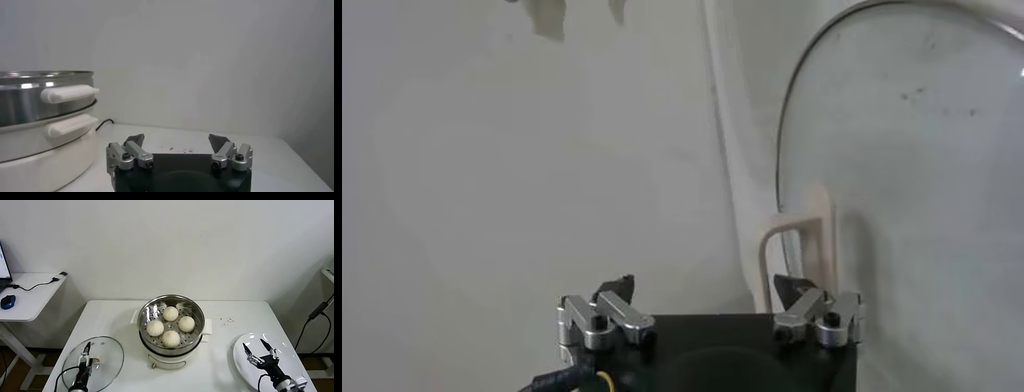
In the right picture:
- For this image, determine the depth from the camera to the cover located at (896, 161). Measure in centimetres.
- About 17.2 centimetres.
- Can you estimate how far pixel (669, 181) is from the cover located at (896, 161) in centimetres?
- About 47.3 centimetres.
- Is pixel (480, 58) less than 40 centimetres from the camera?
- No.
